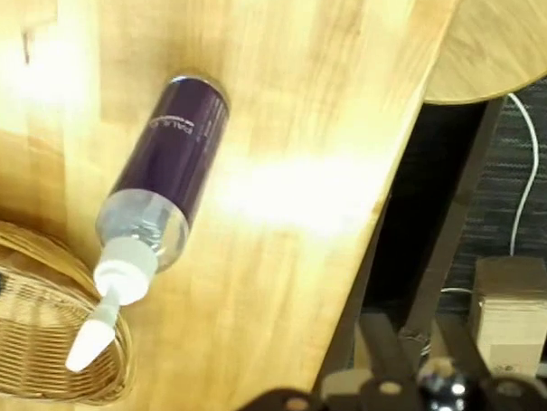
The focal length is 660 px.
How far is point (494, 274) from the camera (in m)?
1.521
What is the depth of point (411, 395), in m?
0.125
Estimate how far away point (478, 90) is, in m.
0.754
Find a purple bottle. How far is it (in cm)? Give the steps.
Position in the image: (145, 220)
Endpoints: (100, 211), (185, 242)
Apparent size = √((185 − 100)² + (242 − 211)²) = 90 px
Actual size ≈ 4.5 cm
Distance = focal length × actual size ÷ apparent size = 660 × 4.5 ÷ 90 = 33.0 cm
